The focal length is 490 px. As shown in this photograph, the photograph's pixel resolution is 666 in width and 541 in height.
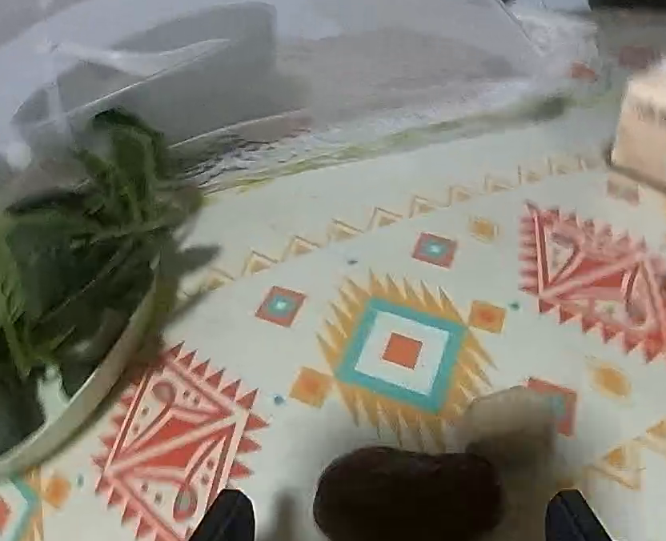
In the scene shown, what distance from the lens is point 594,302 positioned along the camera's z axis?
17.7cm

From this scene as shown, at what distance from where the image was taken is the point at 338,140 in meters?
0.28

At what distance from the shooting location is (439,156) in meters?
0.27

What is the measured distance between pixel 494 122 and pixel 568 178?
0.07 meters

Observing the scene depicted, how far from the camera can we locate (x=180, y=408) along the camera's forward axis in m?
0.18

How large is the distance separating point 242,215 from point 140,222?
0.07 m

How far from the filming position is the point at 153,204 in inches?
8.61

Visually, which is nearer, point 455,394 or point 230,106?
point 455,394

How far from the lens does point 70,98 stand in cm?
32.0

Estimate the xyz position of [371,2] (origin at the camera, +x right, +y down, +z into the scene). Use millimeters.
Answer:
(17, -166, 270)

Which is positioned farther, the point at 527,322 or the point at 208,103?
the point at 208,103

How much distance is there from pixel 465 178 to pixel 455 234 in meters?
0.05

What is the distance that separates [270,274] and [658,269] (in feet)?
0.57

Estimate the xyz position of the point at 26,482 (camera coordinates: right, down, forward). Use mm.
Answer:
(-133, 80, 164)

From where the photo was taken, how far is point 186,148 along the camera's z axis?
260mm

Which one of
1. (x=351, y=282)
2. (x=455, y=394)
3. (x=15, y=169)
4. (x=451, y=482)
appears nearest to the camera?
(x=451, y=482)

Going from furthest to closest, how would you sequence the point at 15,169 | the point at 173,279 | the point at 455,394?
the point at 15,169 > the point at 173,279 > the point at 455,394

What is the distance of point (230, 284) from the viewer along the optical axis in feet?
0.73

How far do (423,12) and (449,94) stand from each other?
0.181ft

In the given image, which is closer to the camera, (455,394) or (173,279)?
(455,394)

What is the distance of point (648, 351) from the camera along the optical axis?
0.510ft

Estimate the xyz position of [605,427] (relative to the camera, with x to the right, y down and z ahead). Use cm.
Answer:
(9.0, 4.9, 13.8)

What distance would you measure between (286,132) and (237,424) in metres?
0.17
